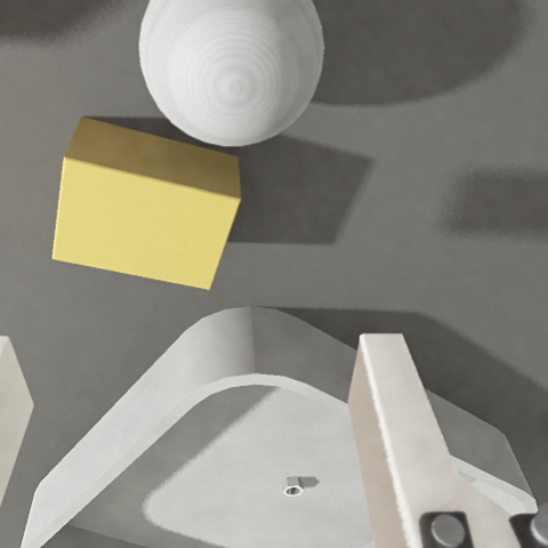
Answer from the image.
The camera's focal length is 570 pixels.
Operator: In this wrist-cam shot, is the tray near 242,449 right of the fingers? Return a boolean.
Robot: true
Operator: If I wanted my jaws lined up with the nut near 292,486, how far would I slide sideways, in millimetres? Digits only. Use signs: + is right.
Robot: 35
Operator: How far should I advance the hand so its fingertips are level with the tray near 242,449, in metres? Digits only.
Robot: 0.071
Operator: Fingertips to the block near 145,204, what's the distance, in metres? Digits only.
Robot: 0.053
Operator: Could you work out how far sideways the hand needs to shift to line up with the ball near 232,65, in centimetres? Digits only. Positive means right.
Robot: 1.1
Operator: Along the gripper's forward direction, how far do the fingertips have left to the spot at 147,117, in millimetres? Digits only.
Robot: 75
